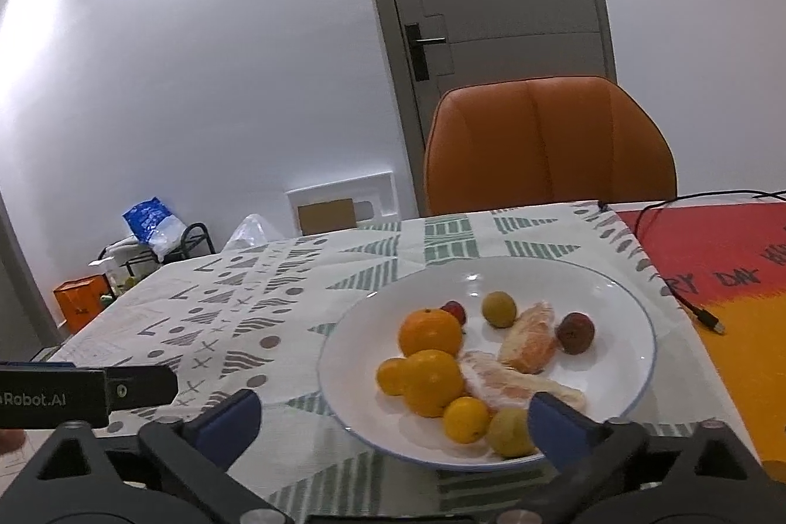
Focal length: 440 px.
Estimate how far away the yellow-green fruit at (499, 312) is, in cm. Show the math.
Real span ≈ 2.7 cm
Opposite edges: (499, 291), (499, 327)
Apparent span = 327 - 291 = 36 px
Depth = focal length * real span / apparent span = 440 * 2.7 / 36 = 33.0 cm
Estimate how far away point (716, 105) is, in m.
0.833
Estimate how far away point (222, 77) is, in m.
1.647
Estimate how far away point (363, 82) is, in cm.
161.7
